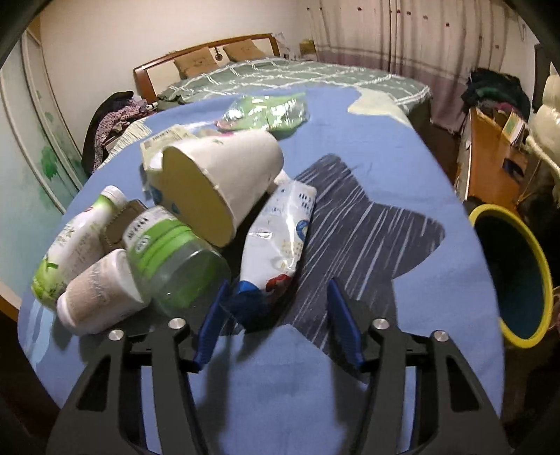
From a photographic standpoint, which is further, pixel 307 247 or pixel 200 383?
pixel 307 247

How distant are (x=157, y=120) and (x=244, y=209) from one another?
440 millimetres

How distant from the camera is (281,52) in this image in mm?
2382

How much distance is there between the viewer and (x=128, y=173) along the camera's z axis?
27.9 cm

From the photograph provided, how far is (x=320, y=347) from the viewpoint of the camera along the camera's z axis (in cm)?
11.1

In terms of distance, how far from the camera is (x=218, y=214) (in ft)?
0.419

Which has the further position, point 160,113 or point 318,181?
point 160,113

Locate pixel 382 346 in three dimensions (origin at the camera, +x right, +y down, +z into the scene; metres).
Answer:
(0.037, 0.041, 0.061)

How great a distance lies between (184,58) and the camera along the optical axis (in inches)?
62.15

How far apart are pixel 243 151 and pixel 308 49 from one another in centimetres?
364.2

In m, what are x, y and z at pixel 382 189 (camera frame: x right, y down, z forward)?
(0.101, -0.039, 0.187)

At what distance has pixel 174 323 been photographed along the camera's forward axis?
0.233 feet

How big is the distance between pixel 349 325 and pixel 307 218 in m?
0.083

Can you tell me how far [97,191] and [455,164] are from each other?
2.439 m

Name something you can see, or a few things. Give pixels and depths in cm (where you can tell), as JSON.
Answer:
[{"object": "clear green-labelled jar", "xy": [171, 255]}, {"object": "white snack pouch", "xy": [280, 241], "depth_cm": 12.4}, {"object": "wooden desk", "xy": [490, 165]}, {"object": "paper cup", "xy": [216, 189], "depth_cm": 11.6}, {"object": "yellow-rimmed bin", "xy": [511, 273]}]

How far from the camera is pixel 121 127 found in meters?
1.377

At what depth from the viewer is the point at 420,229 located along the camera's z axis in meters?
0.154
